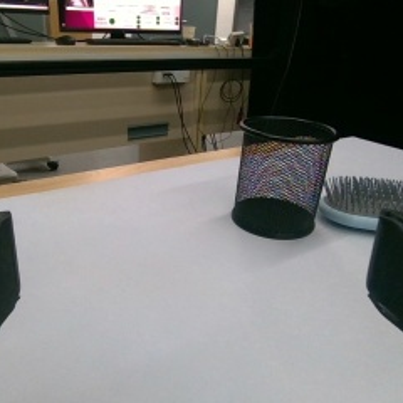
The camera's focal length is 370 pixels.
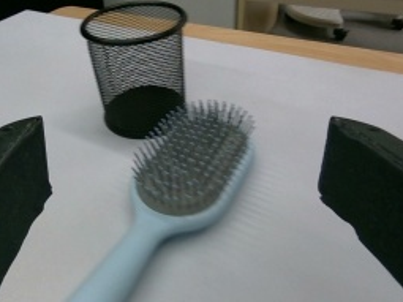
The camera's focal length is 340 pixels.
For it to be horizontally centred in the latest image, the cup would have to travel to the right.
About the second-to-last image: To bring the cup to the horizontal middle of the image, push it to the left.
